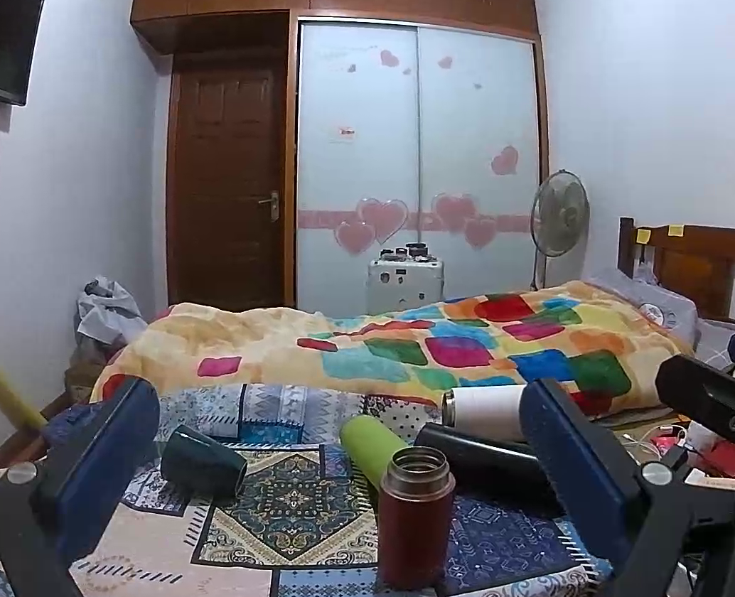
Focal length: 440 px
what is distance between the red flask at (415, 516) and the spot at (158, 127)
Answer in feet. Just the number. 10.1
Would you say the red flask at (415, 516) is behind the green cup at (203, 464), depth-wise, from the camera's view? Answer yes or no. No.
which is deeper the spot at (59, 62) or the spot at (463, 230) spot at (463, 230)
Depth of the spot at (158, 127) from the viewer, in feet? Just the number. 8.6
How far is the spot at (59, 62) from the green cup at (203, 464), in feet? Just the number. 6.0
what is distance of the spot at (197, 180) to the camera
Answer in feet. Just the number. 9.1
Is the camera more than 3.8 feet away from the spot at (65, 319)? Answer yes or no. Yes.
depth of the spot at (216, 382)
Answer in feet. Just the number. 2.6
